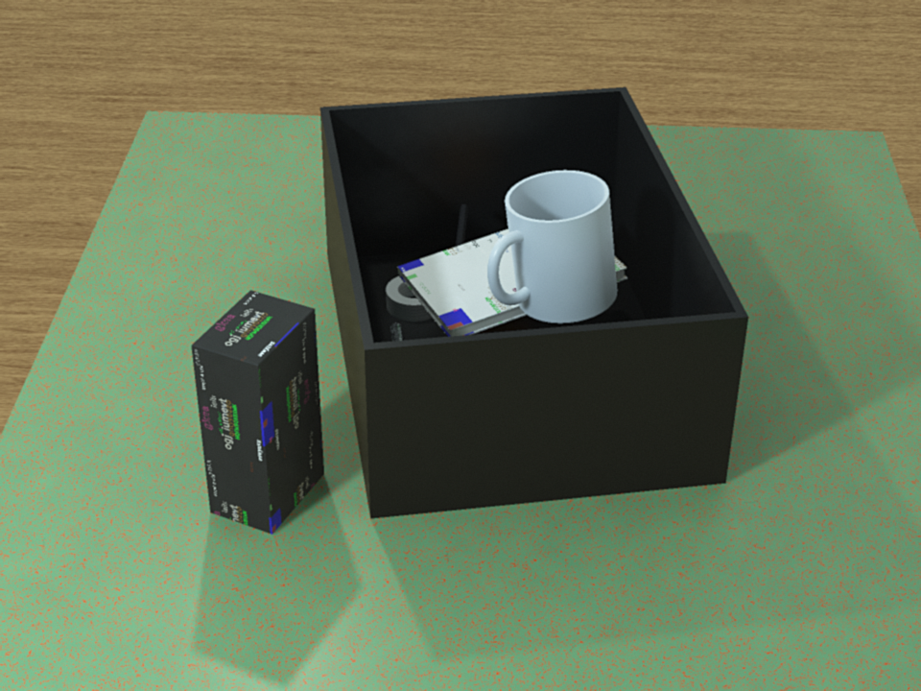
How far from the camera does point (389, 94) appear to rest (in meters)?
3.339

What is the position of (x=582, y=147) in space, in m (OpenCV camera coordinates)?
(0.122, -0.197, 1.577)

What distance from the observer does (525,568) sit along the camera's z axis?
1247 mm

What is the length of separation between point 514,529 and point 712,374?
0.662ft

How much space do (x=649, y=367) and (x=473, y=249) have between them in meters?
0.268

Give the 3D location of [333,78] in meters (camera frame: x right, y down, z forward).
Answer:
(-0.272, -0.573, 3.400)

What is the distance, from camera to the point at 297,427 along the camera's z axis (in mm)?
1267

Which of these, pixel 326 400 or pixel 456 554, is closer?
pixel 456 554

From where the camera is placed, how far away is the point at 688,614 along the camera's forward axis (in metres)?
1.208

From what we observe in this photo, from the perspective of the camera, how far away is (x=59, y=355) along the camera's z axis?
147.4 cm

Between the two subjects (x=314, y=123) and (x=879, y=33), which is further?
(x=879, y=33)

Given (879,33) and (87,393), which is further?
(879,33)

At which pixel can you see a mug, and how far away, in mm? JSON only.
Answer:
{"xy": [559, 250], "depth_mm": 1299}

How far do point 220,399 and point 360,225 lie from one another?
1.359 ft

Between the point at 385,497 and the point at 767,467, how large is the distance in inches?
12.98

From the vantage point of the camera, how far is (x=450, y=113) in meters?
1.532

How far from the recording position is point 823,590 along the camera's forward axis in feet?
4.034

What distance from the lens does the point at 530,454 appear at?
1280mm
